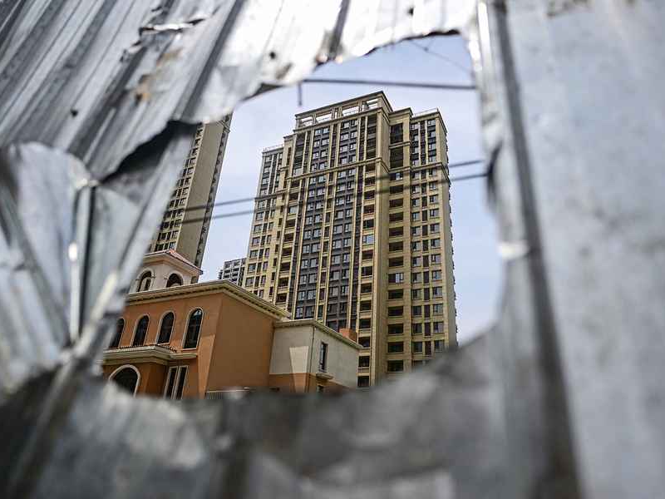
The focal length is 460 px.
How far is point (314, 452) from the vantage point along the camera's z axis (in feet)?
4.94

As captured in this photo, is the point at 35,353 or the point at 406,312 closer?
the point at 35,353

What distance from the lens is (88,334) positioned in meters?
1.87

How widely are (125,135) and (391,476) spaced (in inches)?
81.6

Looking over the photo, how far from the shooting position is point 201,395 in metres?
15.3

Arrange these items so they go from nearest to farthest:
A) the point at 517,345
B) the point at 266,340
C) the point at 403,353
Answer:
1. the point at 517,345
2. the point at 266,340
3. the point at 403,353

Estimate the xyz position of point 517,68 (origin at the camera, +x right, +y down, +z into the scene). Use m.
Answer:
(0.74, -0.72, 1.83)

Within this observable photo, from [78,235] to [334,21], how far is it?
69.8 inches

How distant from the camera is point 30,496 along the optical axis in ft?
5.22

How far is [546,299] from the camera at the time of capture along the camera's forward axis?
1352 mm

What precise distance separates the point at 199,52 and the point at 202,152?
3749cm

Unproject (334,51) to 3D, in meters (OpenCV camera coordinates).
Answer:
(0.01, -1.08, 2.53)

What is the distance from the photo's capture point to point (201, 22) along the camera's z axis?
2.94 m

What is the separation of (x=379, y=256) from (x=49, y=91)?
133 ft

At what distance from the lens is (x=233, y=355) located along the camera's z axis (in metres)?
16.9

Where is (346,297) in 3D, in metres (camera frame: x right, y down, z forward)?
(1.26, 4.33, 42.08)

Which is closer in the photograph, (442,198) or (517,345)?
(517,345)

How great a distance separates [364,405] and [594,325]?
0.74 metres

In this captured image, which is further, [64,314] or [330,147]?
[330,147]

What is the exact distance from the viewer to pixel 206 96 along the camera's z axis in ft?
8.29

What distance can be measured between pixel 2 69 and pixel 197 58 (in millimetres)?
1570

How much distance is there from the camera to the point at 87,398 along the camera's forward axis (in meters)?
1.74

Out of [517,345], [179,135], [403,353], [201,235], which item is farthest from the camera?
[201,235]
